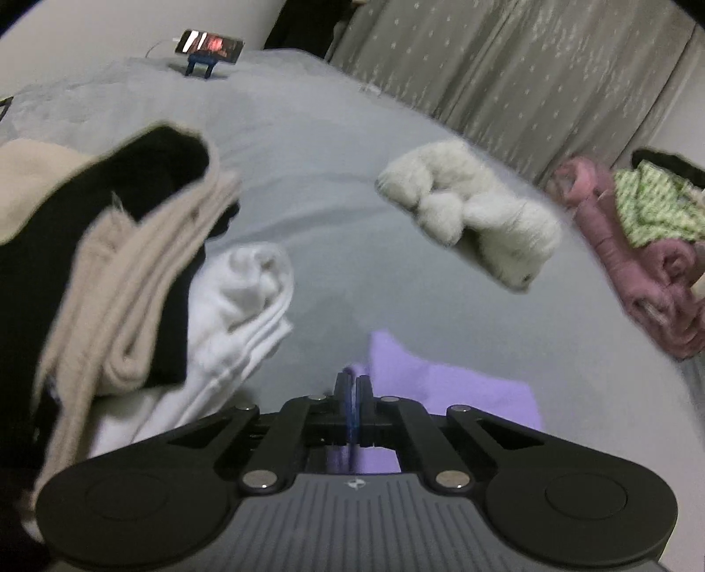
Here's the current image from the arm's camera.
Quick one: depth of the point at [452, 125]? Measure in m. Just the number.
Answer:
2.133
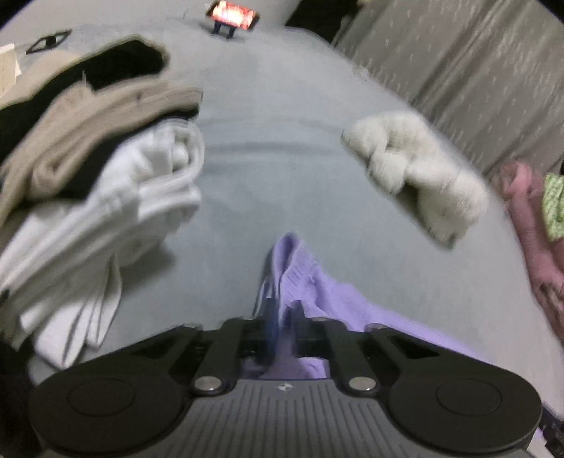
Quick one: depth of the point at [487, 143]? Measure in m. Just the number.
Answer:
1.659
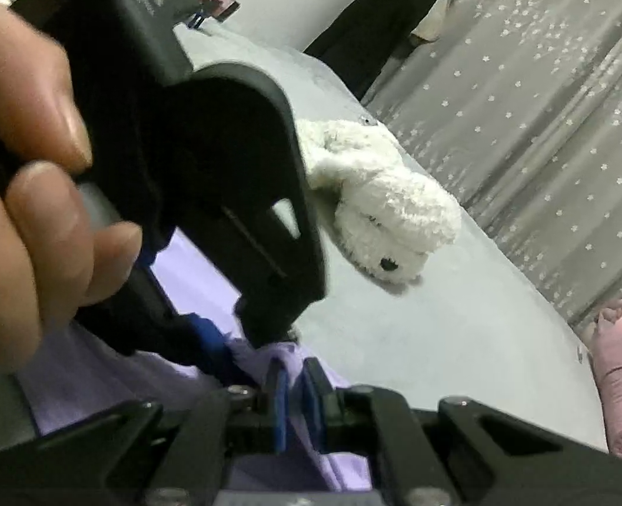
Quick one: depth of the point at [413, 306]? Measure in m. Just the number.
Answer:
0.481
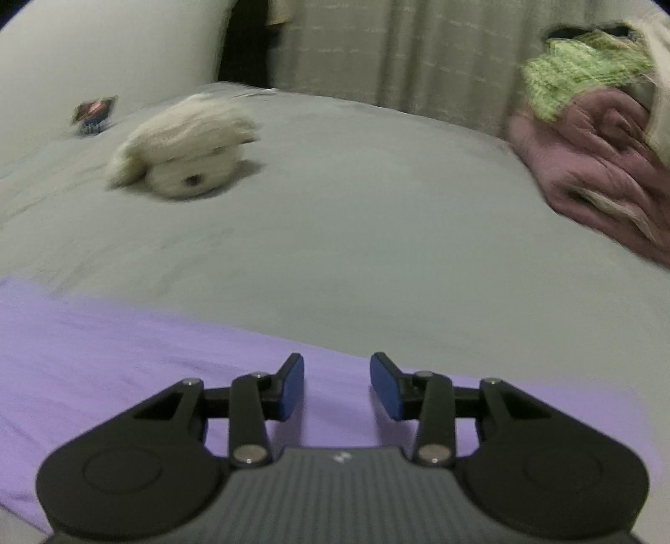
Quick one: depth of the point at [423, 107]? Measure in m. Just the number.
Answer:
1.829
